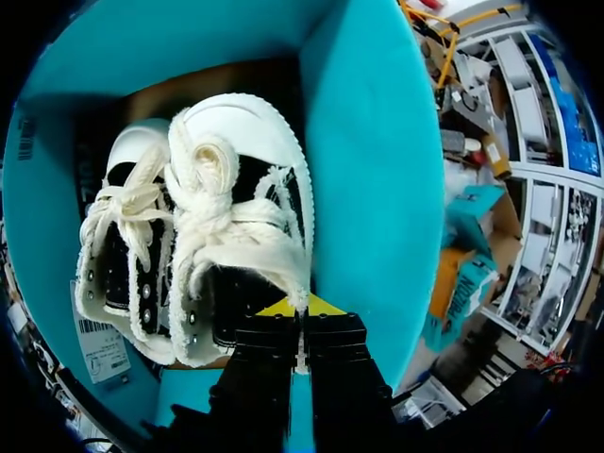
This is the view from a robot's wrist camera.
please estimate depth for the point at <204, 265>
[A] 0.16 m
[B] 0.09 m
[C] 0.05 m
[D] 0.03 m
[B]

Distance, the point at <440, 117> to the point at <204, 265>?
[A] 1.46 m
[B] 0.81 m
[A]

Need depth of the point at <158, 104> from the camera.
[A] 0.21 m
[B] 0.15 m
[B]

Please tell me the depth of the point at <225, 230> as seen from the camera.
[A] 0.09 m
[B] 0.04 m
[A]

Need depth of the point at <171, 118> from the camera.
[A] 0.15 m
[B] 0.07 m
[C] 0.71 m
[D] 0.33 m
[A]

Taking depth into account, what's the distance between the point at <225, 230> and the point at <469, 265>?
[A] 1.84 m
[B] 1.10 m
[B]

